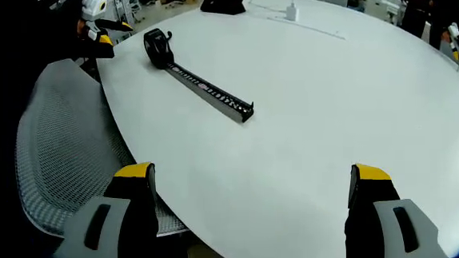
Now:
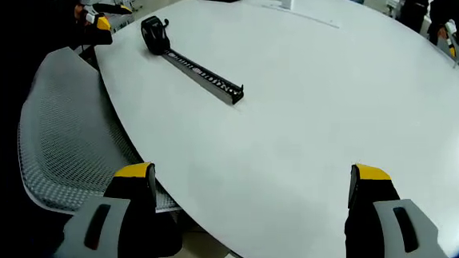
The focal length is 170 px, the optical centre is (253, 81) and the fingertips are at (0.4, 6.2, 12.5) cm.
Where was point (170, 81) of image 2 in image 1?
[175, 96]
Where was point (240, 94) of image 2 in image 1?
[249, 112]
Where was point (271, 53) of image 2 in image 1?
[278, 66]
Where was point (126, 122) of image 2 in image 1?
[127, 134]
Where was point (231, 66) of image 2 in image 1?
[238, 82]
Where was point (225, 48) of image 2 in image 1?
[231, 62]
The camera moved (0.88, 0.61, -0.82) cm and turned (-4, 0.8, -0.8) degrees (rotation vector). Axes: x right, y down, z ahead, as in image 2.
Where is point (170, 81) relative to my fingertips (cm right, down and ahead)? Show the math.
Match in image 1: (175, 96)
Lens distortion: small
Corrected for the turn = (175, 96) rotated by (4, -0.8, 0.8) degrees = (172, 83)
Shift in x = 172 − 170 = 2 px, too small to triangulate
Depth ≈ 28.0 cm
Right of the camera ≈ -14.9 cm
Down from the camera ≈ -0.2 cm
Offset = (right, down, depth) − fingertips = (-14.9, -0.2, 28.0) − (0.4, 6.2, 12.5) = (-15.3, -6.4, 15.5) cm
Between the fingers? no
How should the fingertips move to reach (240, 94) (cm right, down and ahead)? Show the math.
Match in image 1: (249, 112)
Lens distortion: small
Corrected for the turn = (249, 112) rotated by (4, -0.8, 0.8) degrees = (246, 100)
Shift in x = 246 − 240 = 6 px, too small to triangulate
Depth ≈ 24.8 cm
Right of the camera = (x − centre x) × depth ÷ focal length = (240 − 253) × 24.8 ÷ 170 = -1.9 cm
Down from the camera = (y − centre y) × depth ÷ focal length = (94 − 81) × 24.8 ÷ 170 = 1.9 cm
Offset = (right, down, depth) − fingertips = (-1.9, 1.9, 24.8) − (0.4, 6.2, 12.5) = (-2.3, -4.3, 12.3) cm
Between the fingers? no
